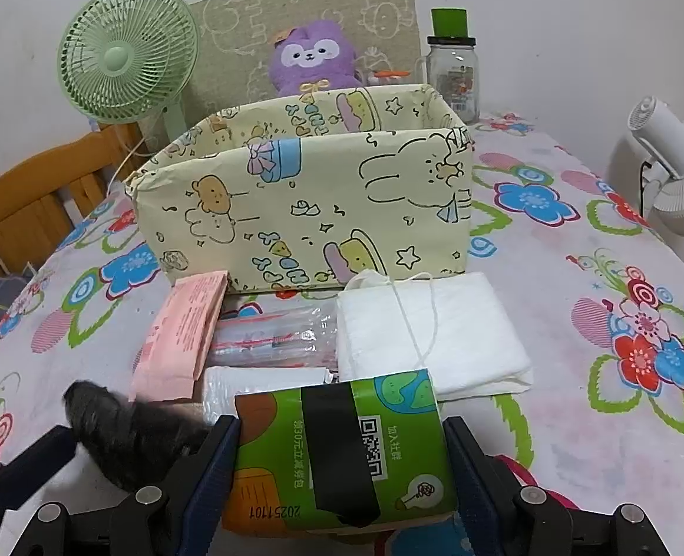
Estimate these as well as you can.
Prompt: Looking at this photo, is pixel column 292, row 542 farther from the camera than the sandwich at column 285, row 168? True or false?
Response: I can't spot any sandwich.

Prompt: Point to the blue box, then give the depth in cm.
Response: I can't tell, because I don't see any blue box.

Prompt: Point to the white folded cloth.
Response: column 432, row 333

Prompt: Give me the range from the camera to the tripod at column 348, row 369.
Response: This image doesn't seem to have a tripod in it.

Prompt: What's the depth to pixel column 507, row 182?
Response: Looks like 32.5 cm.

Prompt: Is the green tissue pack at column 344, row 451 at less than 4.4 cm from the camera? True or false?
Response: False.

Prompt: Depth to the yellow cartoon-print box at column 309, row 209, please.
Response: That's 18.9 cm.

